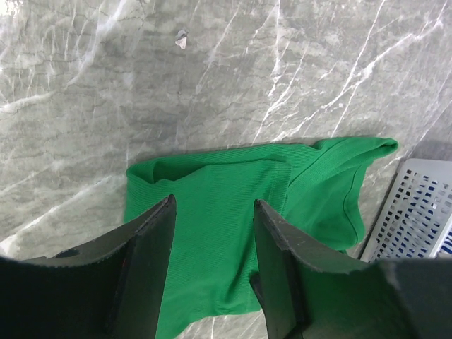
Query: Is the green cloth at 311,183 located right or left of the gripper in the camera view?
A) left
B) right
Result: B) right
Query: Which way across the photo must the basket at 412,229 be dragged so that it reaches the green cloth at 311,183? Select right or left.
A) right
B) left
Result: B) left
